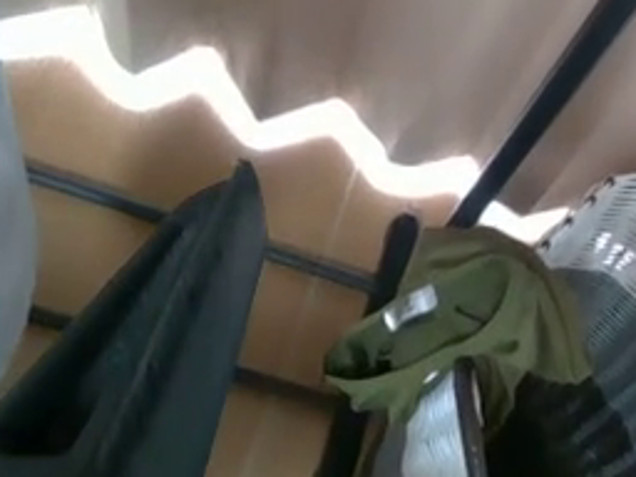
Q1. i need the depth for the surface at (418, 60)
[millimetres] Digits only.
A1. 872

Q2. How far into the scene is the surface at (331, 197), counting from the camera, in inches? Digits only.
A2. 41.1

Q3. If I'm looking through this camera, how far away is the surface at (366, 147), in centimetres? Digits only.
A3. 104.8

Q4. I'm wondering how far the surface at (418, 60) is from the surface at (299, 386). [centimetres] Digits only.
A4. 40.5

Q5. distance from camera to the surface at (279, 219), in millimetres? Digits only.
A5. 1049

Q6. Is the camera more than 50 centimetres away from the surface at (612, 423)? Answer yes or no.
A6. yes

